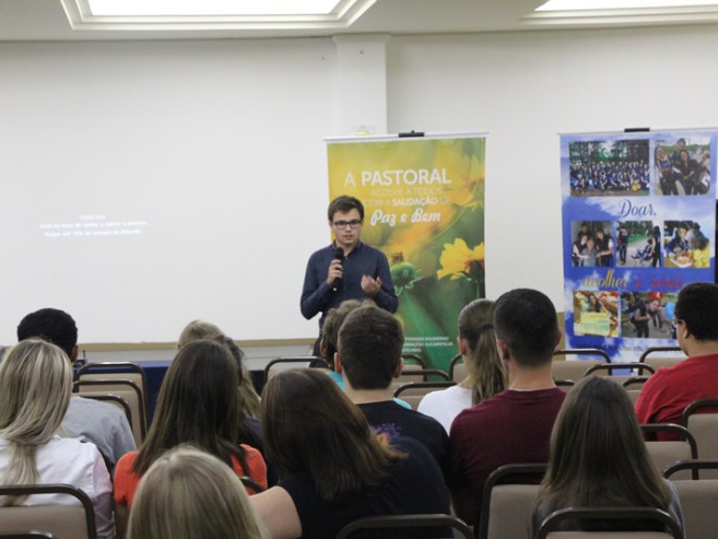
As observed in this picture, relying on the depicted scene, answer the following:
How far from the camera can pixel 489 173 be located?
9.19m

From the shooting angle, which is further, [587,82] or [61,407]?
[587,82]

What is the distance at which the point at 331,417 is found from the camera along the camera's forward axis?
8.17 ft

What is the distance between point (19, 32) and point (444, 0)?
11.5 feet

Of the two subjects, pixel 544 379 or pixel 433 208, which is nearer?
pixel 544 379

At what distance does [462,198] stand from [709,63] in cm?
301

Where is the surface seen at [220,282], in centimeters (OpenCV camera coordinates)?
(-122, 12, 900)

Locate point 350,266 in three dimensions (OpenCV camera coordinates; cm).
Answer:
(-6, -2, 667)

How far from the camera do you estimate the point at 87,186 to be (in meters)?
8.93

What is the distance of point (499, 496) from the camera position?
2.77m

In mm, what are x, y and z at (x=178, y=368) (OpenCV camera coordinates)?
(-522, 288, 2968)

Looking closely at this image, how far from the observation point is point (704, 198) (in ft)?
25.6

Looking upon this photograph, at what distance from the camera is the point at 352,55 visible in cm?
889

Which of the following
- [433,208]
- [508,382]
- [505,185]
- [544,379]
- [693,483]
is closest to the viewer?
[693,483]

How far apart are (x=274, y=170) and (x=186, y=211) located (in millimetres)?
854

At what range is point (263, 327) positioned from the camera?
355 inches

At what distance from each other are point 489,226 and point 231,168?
2366 millimetres

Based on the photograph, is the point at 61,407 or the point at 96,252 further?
the point at 96,252

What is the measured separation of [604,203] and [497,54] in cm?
200

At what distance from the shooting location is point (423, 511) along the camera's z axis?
2605 mm

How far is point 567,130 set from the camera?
29.9 ft

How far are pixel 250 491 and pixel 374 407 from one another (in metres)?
0.43

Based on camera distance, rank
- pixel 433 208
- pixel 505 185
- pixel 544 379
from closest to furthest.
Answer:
pixel 544 379, pixel 433 208, pixel 505 185
